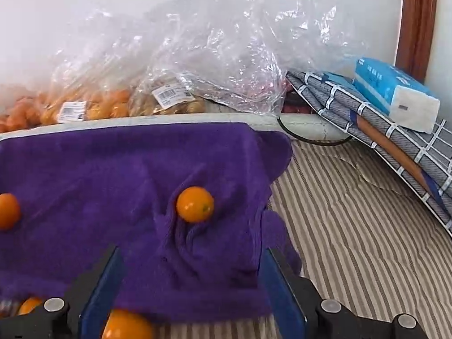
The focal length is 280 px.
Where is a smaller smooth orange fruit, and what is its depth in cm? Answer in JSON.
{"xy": [194, 204], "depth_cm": 22.8}
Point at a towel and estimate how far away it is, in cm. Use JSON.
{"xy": [92, 189], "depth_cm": 28.3}
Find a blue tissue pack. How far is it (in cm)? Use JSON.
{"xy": [406, 101], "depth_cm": 26.8}
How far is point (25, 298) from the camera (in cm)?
17.5
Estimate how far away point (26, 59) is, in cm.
41.3
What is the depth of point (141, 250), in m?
0.224
